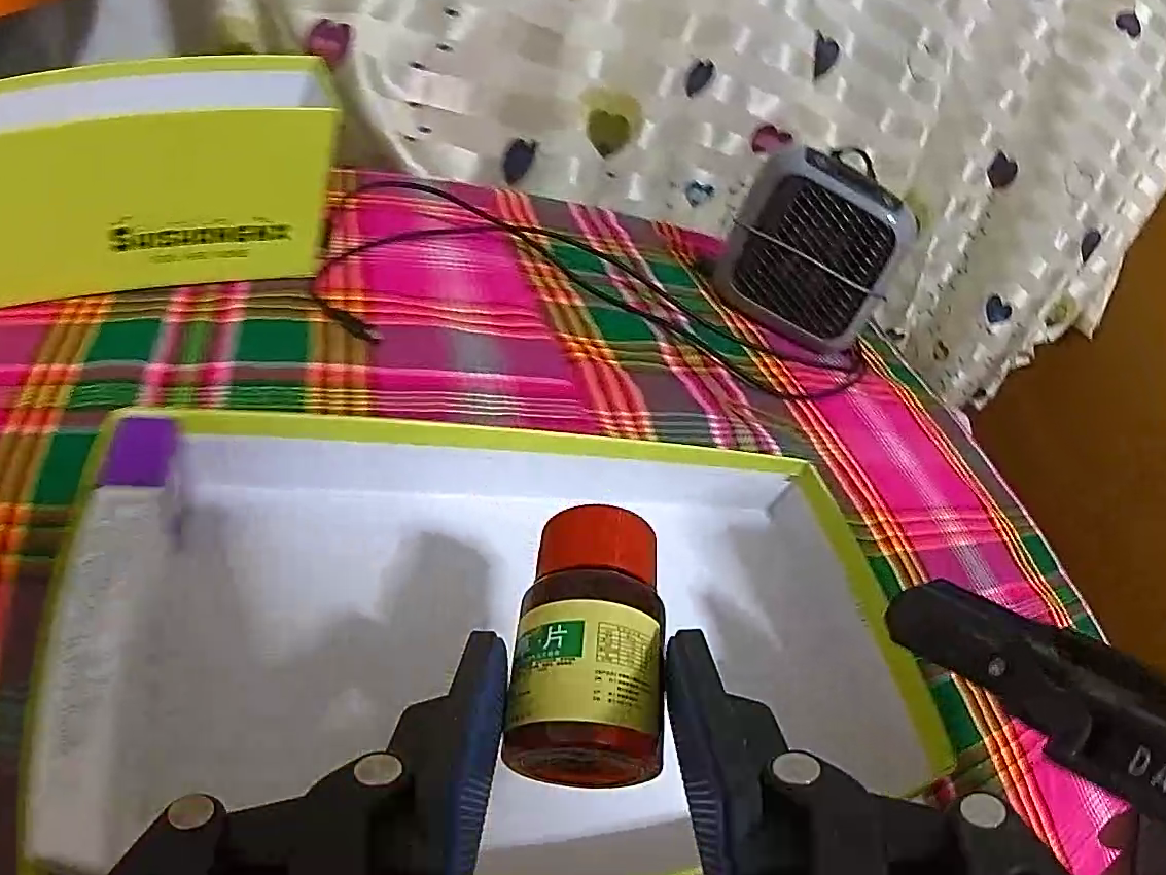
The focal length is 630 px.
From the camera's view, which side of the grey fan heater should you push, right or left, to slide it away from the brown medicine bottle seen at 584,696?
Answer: left
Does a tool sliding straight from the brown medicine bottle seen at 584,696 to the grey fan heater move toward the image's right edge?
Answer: yes
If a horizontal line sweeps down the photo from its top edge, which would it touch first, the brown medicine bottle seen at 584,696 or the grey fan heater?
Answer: the grey fan heater
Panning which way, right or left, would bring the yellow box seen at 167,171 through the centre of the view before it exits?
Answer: left
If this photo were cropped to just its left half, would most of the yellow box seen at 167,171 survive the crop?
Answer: yes
